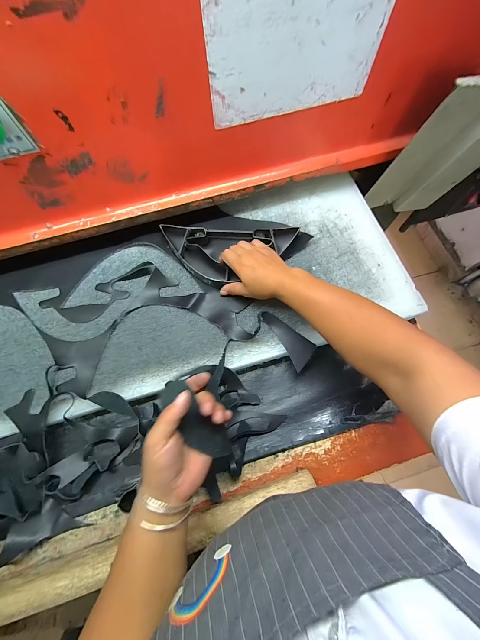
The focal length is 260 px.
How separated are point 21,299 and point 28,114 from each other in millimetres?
317

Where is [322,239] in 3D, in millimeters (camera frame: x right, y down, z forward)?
(168, -166, 528)

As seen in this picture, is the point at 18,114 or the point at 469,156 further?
the point at 469,156

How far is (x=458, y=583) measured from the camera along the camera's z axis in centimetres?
15.5

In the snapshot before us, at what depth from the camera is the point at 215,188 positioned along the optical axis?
48.3 centimetres

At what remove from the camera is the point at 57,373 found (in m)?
0.443

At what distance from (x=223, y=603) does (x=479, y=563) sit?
17.6cm

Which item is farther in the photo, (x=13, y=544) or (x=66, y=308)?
(x=66, y=308)

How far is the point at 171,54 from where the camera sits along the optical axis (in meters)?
0.302

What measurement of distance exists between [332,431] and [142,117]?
0.542m

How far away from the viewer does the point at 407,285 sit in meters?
0.490

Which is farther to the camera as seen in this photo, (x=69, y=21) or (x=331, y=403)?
(x=331, y=403)

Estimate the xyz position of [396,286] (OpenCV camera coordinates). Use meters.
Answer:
(0.298, -0.063, 0.490)

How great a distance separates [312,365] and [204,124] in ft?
1.400

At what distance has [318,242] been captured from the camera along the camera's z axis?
0.526 m

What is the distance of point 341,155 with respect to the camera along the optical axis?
503 millimetres

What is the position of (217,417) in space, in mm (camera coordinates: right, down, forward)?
(-27, 115, 304)

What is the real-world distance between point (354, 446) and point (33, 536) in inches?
19.39

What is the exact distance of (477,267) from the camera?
1469mm

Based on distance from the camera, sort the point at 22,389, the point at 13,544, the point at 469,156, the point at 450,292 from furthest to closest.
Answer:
the point at 450,292 → the point at 469,156 → the point at 22,389 → the point at 13,544

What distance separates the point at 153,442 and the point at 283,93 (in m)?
0.498

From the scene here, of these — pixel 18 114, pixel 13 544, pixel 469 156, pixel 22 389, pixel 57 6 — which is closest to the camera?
pixel 57 6

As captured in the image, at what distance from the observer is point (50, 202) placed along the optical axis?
0.422 metres
